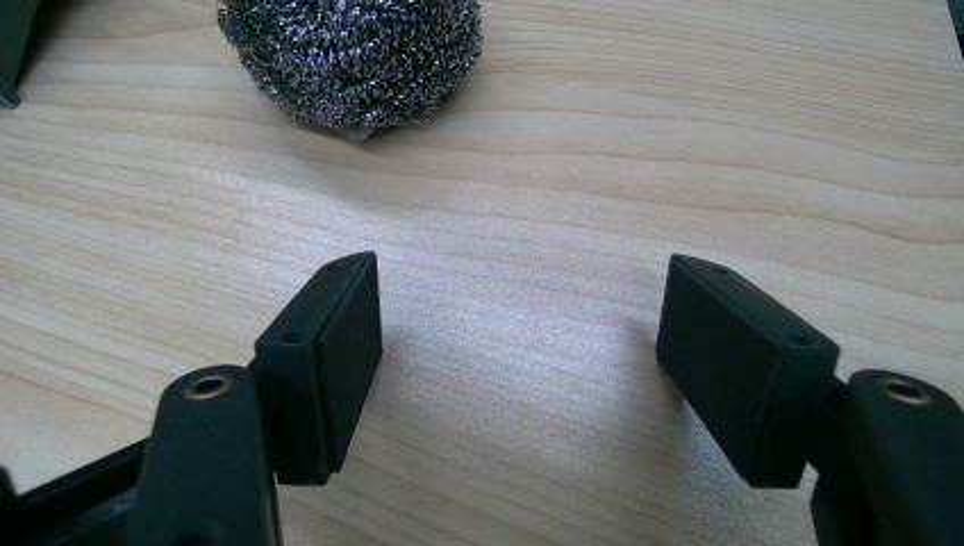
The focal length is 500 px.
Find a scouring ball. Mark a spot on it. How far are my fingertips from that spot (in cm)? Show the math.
Where the fingertips would meet: pixel (520, 301), depth ≈ 11.2 cm
Scouring ball: pixel (360, 62), depth ≈ 11.3 cm
Ahead = object depth − fingertip depth = 11.3 − 11.2 = 0.1 cm
Right of the fingertips ≈ -3.6 cm
Down from the fingertips ≈ -5.5 cm
Straight-line distance = √(ahead² + right² + down²) = √(0.1² + (-3.6)² + (-5.5)²) = 6.6 cm
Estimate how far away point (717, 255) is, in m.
0.122
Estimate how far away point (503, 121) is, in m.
0.141
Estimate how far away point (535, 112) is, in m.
0.143
